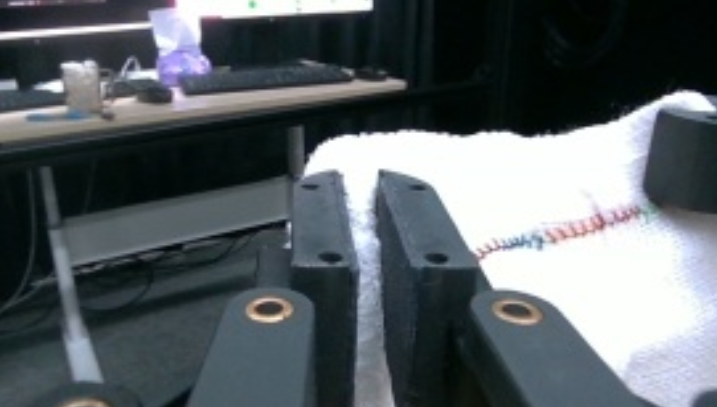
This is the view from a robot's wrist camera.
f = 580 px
Range to pixel (x=604, y=231)? Depth: 5.2in.
Estimate the camera's range to pixel (x=432, y=257). Roughly 3.2in.
From the camera, how far is pixel (x=27, y=366)? Its depth is about 59.7in.
So which is further, pixel (x=297, y=17) or pixel (x=593, y=405)? The farther one is pixel (x=297, y=17).
